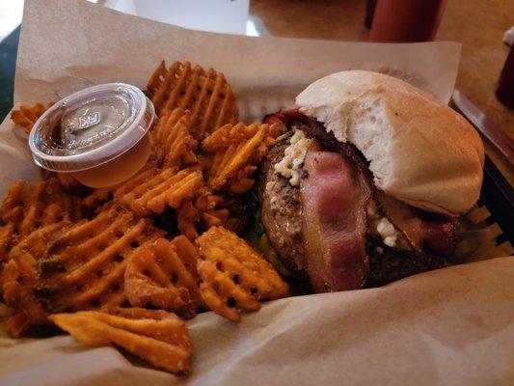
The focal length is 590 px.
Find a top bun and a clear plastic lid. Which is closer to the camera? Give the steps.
Top bun: at (402, 138), depth ≈ 27.7 cm
Clear plastic lid: at (91, 127), depth ≈ 32.4 cm
Comparison: 27.7 < 32.4
Answer: top bun
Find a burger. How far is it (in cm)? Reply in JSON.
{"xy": [365, 182], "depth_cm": 29.4}
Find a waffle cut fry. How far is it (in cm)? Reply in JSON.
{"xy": [134, 334], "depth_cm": 24.8}
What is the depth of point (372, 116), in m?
0.289
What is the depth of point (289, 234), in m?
0.304
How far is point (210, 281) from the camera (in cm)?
26.6
